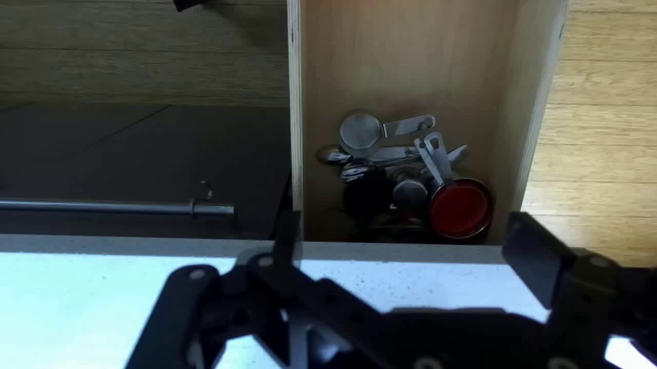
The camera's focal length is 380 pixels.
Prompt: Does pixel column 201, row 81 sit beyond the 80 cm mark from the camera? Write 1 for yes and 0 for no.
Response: 1

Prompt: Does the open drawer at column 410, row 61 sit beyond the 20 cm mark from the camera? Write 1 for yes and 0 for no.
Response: 1

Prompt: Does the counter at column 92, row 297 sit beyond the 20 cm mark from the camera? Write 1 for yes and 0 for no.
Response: 1

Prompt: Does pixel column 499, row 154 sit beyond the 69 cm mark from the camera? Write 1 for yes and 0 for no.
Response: 0

